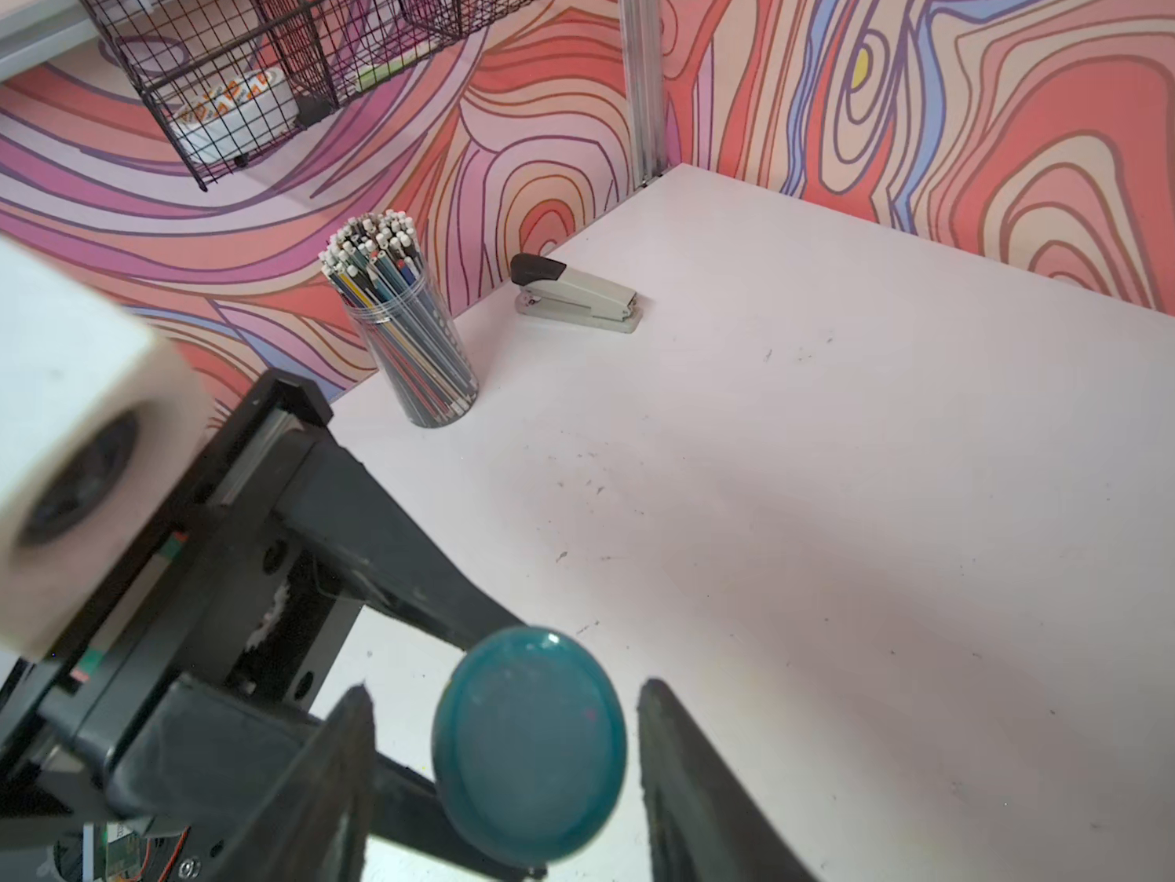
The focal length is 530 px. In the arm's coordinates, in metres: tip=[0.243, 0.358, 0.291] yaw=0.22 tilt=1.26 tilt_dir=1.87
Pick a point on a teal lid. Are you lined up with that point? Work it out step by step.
Teal lid: pixel (527, 733)
Where the gripper would land, going straight down: (513, 711)
Error right in the image ≈ 0.004 m
Error up in the image ≈ -0.005 m
Image right, in the arm's axes = (cos(yaw), sin(yaw)) = (cos(0.22), sin(0.22)) = (0.976, 0.218)
Image up, in the arm's axes = (-sin(yaw), cos(yaw)) = (-0.218, 0.976)
Move = error right × image right + error up × image up = 0.004 × (0.976, 0.218) + (-0.005) × (-0.218, 0.976) = (0.005, -0.004) m
Goal = tip + move = (0.243, 0.358) + (0.005, -0.004) = (0.248, 0.354) m
Length of the move = √(0.005² + (-0.004)²) = 0.006 m
Lined up (within 0.02 m)? 0.006 < 0.02, so yes
